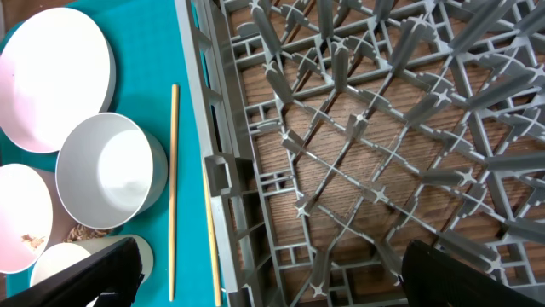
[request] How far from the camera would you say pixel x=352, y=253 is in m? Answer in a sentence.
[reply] The distance between the lens and pixel x=352, y=253 is 0.268 metres.
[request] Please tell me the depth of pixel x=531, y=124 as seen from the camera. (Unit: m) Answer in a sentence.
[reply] Relative to the camera, pixel x=531, y=124 sits at a depth of 0.217 metres.
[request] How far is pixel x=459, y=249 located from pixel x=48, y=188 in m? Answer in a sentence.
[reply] Taking depth into account, pixel x=459, y=249 and pixel x=48, y=188 are 0.390 metres apart.
